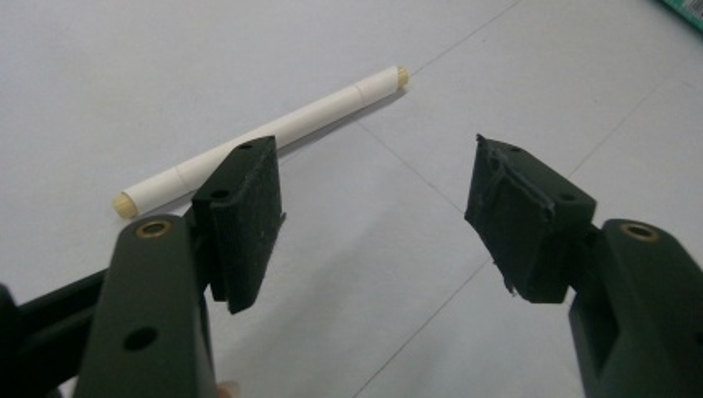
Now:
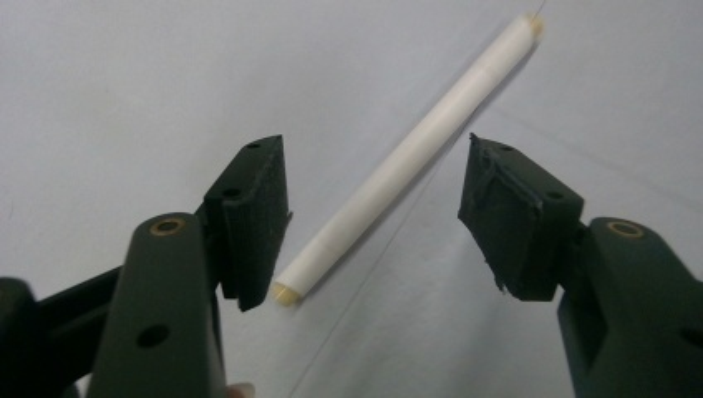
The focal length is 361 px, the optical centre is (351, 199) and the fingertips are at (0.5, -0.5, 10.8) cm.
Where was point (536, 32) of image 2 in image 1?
[403, 81]
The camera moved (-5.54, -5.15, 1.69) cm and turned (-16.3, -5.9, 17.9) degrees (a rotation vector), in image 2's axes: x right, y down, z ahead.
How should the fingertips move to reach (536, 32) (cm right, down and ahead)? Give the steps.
Same point in image 1: (403, 81)
Lens distortion: small
Without the rotation = (403, 81) rotated by (16.3, 5.9, -17.9) degrees = (389, -69)
Parallax in x = 389 - 536 = -147 px
Pixels from centre = 389 - 351 = 38 px
Depth = (focal length * move right - pixels from centre * move ahead) / parallax = (361 * (-5.54) - 38 * 1.69) / (-147) = (-1999.94 - 64.22) / (-147) = -2064.16 / (-147) = 14.0 cm
Right of the camera = (x - centre x) * depth / focal length = (536 - 351) * 14.0 / 361 = 7.2 cm
Down from the camera = (y - centre y) * depth / focal length = (32 - 199) * 14.0 / 361 = -6.5 cm
Offset = (right, down, depth) - fingertips = (7.2, -6.5, 14.0) - (0.5, -0.5, 10.8) = (6.7, -6.0, 3.2) cm
Between the fingers? no
